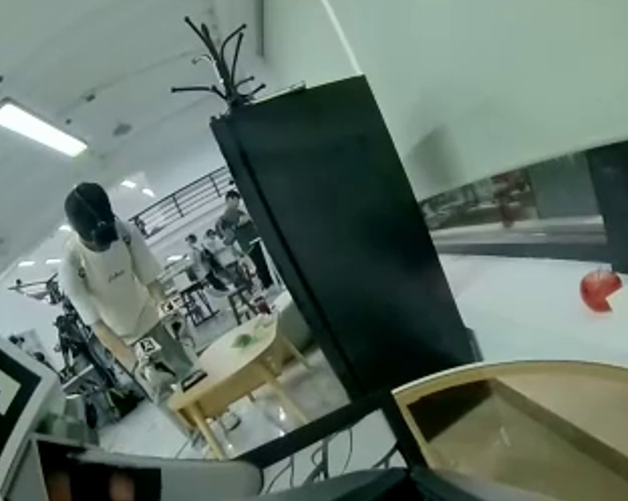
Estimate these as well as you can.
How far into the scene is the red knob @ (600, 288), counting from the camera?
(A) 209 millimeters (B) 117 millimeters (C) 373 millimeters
C
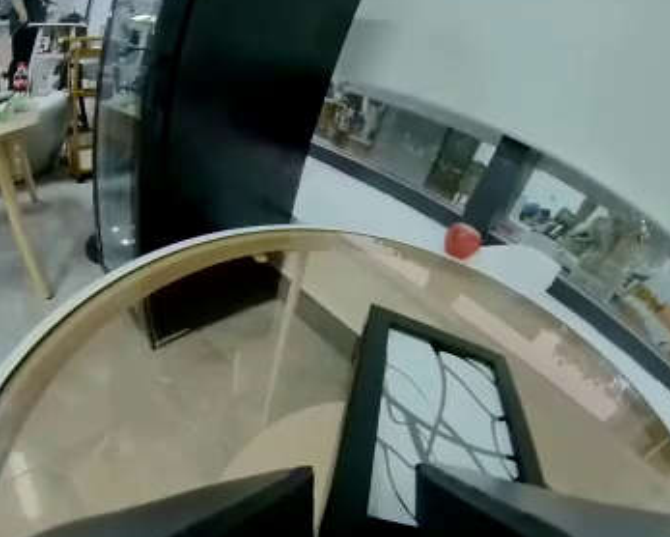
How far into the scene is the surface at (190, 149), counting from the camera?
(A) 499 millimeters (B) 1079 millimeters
A
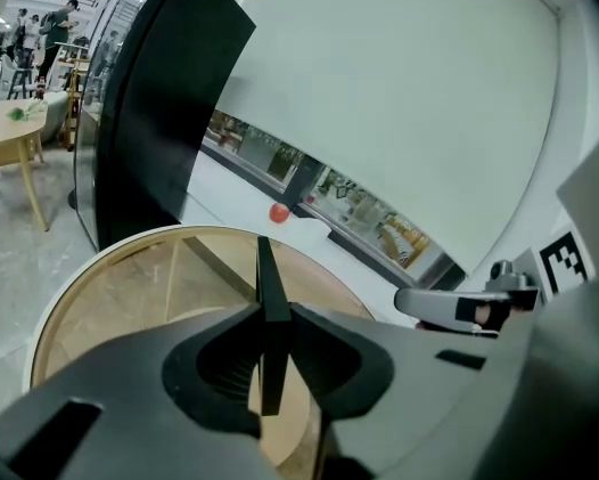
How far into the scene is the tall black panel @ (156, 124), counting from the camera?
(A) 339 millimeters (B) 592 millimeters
A
